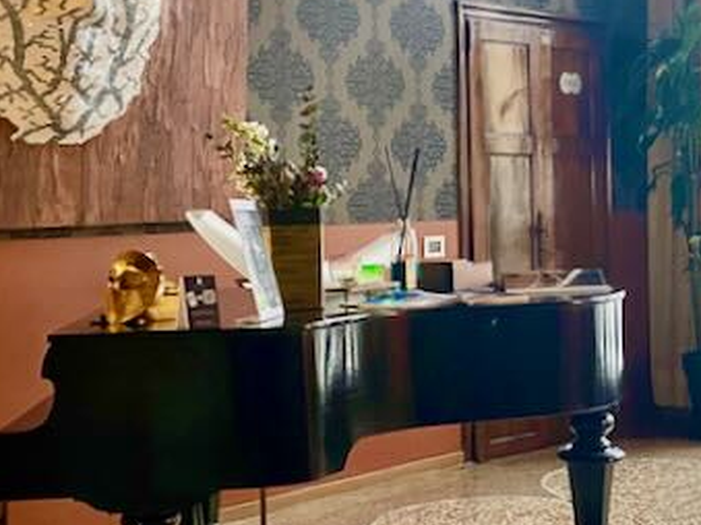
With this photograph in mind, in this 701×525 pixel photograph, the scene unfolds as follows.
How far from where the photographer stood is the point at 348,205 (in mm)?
5526

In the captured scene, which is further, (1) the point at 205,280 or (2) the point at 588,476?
(2) the point at 588,476

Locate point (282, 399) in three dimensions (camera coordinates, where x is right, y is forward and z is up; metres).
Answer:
(-0.14, 2.70, -0.27)

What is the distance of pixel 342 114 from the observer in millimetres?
5477

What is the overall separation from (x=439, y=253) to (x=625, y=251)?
139 centimetres

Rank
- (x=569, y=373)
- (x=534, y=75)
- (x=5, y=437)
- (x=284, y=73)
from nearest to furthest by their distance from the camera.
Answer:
1. (x=5, y=437)
2. (x=569, y=373)
3. (x=284, y=73)
4. (x=534, y=75)

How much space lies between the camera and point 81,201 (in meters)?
4.55

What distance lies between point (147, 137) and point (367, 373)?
79.4 inches

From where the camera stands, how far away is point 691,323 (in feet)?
21.9

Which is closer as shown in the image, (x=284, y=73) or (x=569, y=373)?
(x=569, y=373)

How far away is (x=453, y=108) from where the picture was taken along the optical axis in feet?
19.6

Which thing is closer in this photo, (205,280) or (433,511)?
(205,280)

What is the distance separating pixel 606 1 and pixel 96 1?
3.28m

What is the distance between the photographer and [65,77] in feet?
14.4

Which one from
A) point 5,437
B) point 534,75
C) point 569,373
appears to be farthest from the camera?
point 534,75

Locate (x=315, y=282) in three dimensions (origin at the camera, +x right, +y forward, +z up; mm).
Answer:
(-81, 3120, -44)

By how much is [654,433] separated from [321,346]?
4.37 m

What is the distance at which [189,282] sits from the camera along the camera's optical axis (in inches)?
119

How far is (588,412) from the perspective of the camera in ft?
11.7

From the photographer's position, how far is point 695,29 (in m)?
6.35

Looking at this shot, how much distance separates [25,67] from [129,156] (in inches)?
20.4

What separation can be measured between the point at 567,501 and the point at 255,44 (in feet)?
7.06

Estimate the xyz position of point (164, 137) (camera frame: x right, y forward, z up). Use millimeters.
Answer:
(-663, 4766, 449)
